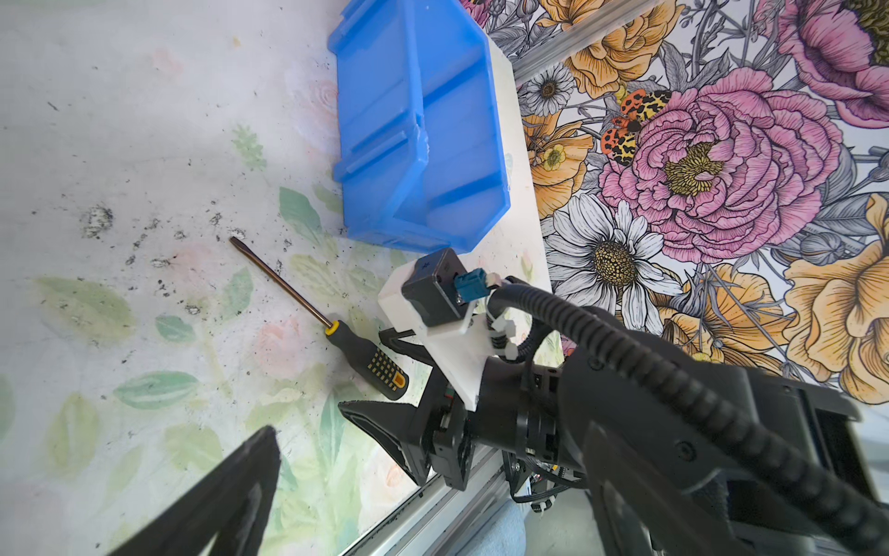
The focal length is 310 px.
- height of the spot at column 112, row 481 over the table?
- approx. 0.0 centimetres
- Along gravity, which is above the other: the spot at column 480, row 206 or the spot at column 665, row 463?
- the spot at column 665, row 463
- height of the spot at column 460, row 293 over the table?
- approx. 15.0 centimetres
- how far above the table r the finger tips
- approx. 18.4 centimetres
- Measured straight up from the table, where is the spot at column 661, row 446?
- approx. 23.5 centimetres
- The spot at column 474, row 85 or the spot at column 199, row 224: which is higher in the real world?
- the spot at column 474, row 85
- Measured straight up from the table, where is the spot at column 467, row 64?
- approx. 8.7 centimetres
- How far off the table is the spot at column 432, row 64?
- approx. 5.1 centimetres
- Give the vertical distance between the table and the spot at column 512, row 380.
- approx. 15.4 centimetres
